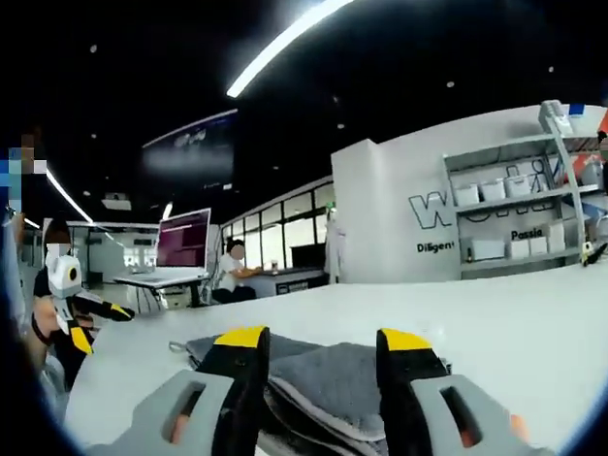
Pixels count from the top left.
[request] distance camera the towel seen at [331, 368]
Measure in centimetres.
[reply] 15.9
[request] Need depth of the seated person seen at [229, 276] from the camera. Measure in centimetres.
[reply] 255.8
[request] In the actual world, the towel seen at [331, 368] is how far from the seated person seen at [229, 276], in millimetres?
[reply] 2655
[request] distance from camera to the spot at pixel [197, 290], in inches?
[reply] 31.0
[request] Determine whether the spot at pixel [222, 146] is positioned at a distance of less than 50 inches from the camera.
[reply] yes
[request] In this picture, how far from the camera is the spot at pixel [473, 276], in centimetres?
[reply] 167.7
